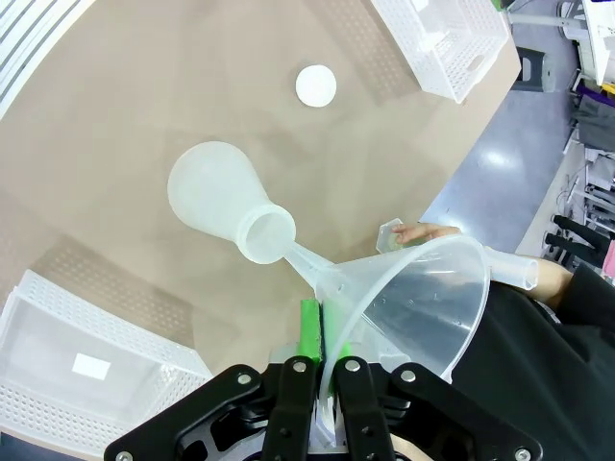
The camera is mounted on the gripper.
What's the depth to the flask located at (222, 193) (m)? Leave out the unit.
0.298

Quick check: how far is the funnel located at (414, 306) from the flask located at (222, 193) (m)? Leave out the unit.
0.199

is the funnel located at (414, 306) further away than 0.2 metres from cam
(yes/no)
No

Please report the distance between the lens and point (525, 207). Give it in m. Leave out the unit.
2.828

Which is nearer in depth, point (79, 275) or point (340, 231)?
point (79, 275)

So is point (253, 13) further from the camera than 0.2 metres, would you say? (yes/no)
Yes

Check: point (17, 244) nearer than 0.2 metres to camera? (yes/no)
No

If I'm looking through this camera, how far away is point (148, 175) (m)? Leave out the unit.
0.351

